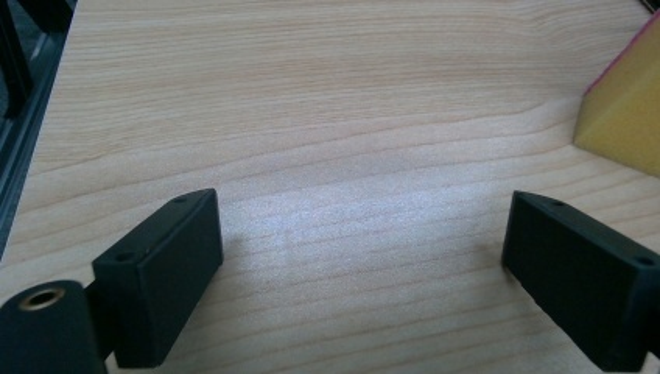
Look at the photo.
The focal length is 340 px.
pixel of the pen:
pen not visible
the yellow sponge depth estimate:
4.2 inches
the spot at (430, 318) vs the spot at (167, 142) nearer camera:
the spot at (430, 318)
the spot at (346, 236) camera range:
4.2 inches
